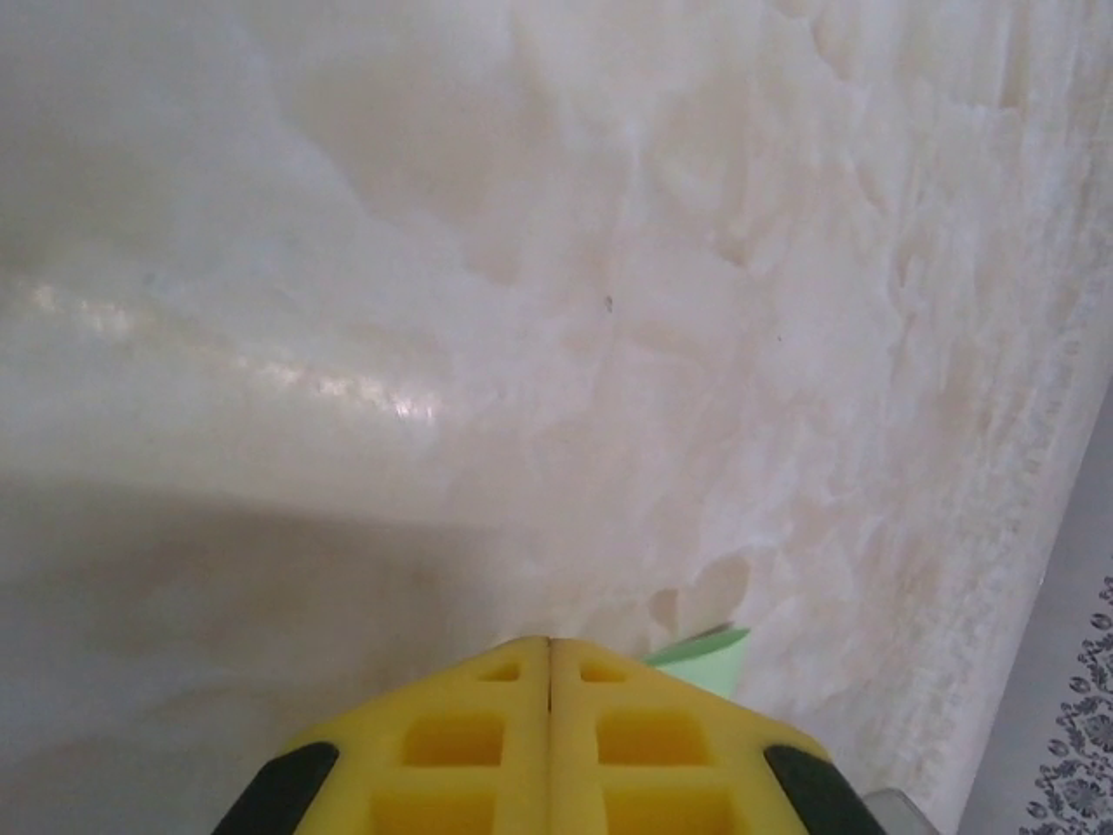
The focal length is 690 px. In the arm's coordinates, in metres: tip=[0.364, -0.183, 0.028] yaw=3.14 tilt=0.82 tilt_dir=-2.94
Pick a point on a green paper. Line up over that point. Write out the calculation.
Green paper: pixel (705, 661)
Spot straight below the gripper: (486, 633)
Error right in the image: about 0.060 m
Error up in the image: about -0.036 m
Image right, in the arm's axes = (cos(yaw), sin(yaw)) = (cos(3.14), sin(3.14)) = (-1.000, 0.002)
Image up, in the arm's axes = (-sin(yaw), cos(yaw)) = (-0.002, -1.000)
Move = error right * image right + error up * image up = 0.060 * (-1.000, 0.002) + (-0.036) * (-0.002, -1.000) = (-0.060, 0.036) m
Target = tip + move = (0.364, -0.183) + (-0.060, 0.036) = (0.304, -0.147) m
Distance to move = sqrt((-0.060)^2 + 0.036^2) = 0.070 m
Lined up before moving (within 0.02 m)? 0.070 >= 0.02, so no
